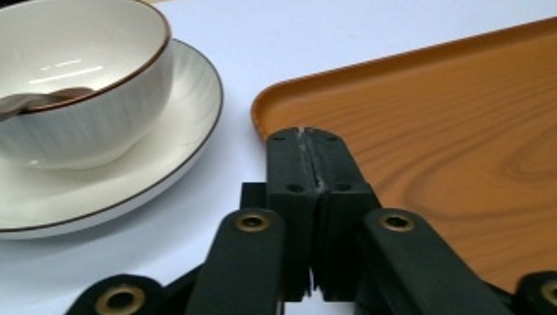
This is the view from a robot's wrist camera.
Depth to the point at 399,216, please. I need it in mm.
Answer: Maybe 78 millimetres.
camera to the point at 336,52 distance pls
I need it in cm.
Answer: I'd say 32.8 centimetres.
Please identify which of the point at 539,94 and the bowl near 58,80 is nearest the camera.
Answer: It's the bowl near 58,80.
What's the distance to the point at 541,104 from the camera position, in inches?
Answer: Its depth is about 11.0 inches.
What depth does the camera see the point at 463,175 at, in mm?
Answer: Roughly 229 millimetres.
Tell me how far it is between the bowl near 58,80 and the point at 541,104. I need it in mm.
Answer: Estimated: 317 millimetres.
